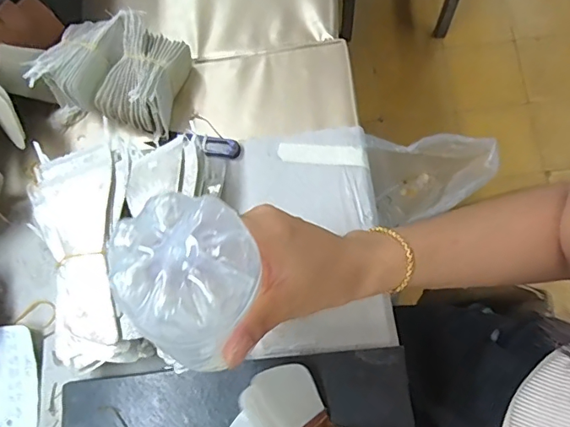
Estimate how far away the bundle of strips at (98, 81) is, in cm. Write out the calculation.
Opposite edges: (24, 74), (170, 124)
Actual span ≈ 15.6 cm
Apparent span = √((170 − 24)² + (124 − 74)²) = 154 px
Focal length ≈ 470 px
Distance from the camera = focal length × actual span ÷ apparent span = 470 × 15.6 ÷ 154 = 47.6 cm
